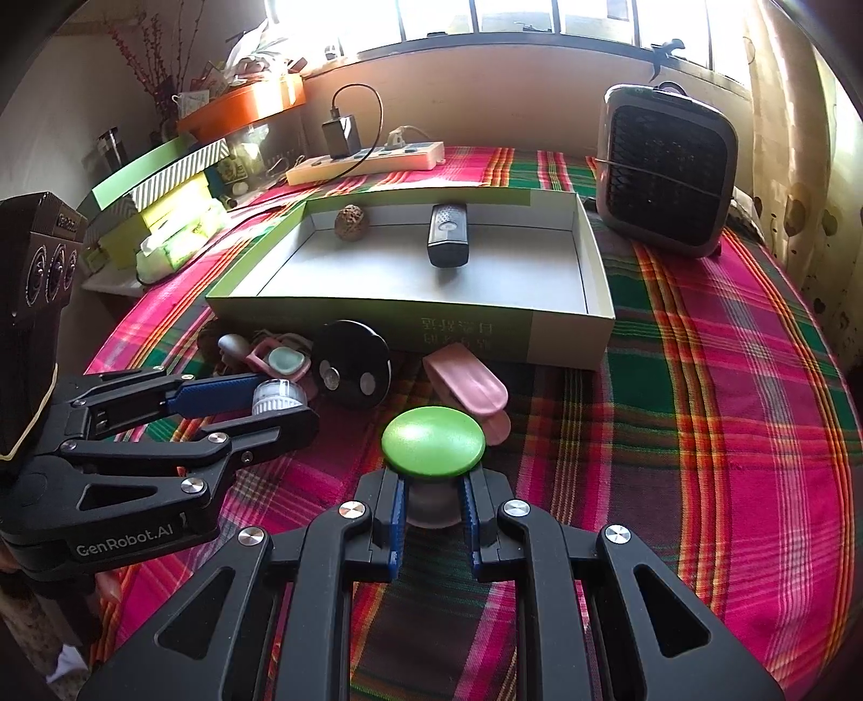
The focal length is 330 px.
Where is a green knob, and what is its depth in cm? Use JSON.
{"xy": [426, 441], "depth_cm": 10.1}
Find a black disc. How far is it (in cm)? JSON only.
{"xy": [351, 371], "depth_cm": 14.7}
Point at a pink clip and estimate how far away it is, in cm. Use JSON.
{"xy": [465, 385], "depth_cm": 12.7}
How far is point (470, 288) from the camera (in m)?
0.201
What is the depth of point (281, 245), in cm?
25.0
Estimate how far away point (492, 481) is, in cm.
9.0
